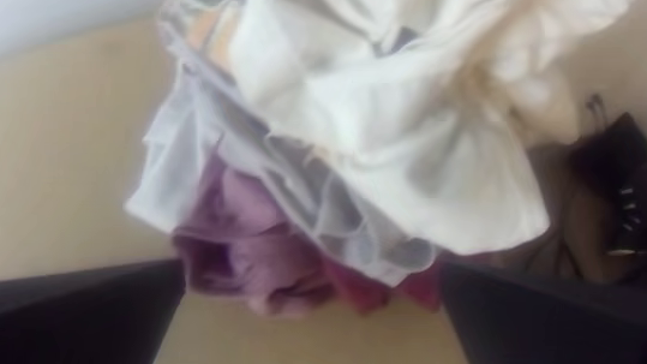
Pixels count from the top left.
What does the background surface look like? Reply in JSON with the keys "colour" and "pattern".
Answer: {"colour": "tan", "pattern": "plain"}
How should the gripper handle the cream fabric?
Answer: Pinch a fold gently and lift slowly.
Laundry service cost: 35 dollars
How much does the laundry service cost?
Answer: The laundry service costs 35 dollars.
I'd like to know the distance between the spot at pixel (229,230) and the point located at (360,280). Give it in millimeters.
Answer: 81 millimetres
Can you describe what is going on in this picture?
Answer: A bunch of crumpled fabric in cream, pale grey, purple and dark pink is between the two dark jaws of a gripper. Behind it is a plain tan surface, and a black object sits at the right edge. The picture is a bit blurry.
